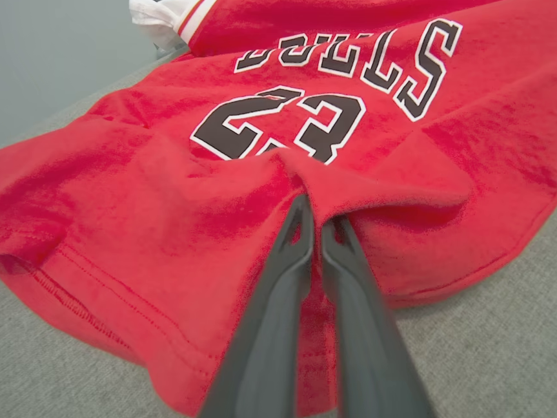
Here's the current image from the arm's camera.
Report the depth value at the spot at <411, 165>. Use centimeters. 14.9 cm
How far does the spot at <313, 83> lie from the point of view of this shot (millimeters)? 214 mm
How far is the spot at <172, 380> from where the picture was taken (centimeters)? 12.6 cm
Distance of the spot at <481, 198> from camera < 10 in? Yes
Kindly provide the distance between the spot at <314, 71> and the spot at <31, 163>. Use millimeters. 183 mm
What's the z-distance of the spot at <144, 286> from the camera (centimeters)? 16.0 cm
